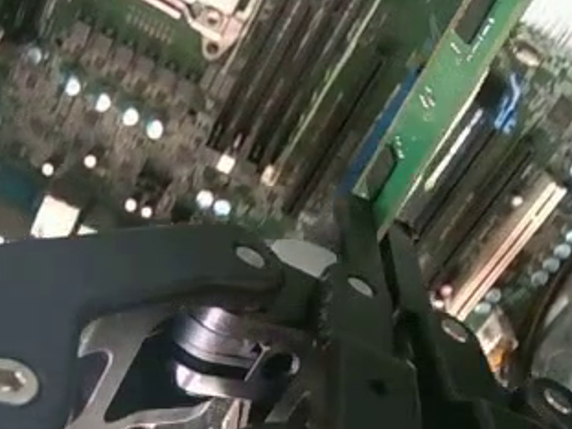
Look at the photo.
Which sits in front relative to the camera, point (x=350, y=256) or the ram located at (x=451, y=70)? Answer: Point (x=350, y=256) is closer.
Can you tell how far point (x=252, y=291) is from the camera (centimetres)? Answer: That's 11.1 cm.
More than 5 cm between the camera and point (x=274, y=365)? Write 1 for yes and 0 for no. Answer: 1
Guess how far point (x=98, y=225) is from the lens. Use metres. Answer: Somewhere near 0.355 m.
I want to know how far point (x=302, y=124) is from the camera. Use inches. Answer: Somewhere near 13.6 in.
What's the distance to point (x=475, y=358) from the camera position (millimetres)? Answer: Maybe 123 mm.
